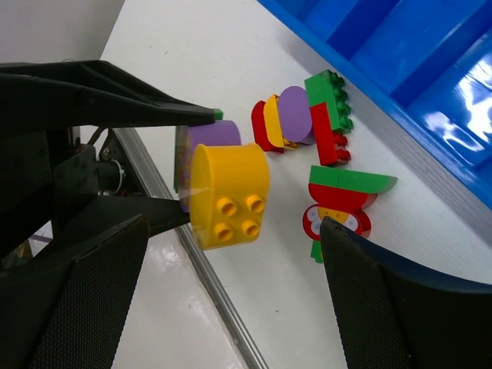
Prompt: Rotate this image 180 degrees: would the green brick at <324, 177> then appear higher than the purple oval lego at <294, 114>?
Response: yes

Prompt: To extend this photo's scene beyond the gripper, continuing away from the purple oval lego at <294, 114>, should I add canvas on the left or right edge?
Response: left

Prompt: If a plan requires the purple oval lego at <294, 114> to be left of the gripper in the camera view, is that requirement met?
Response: no

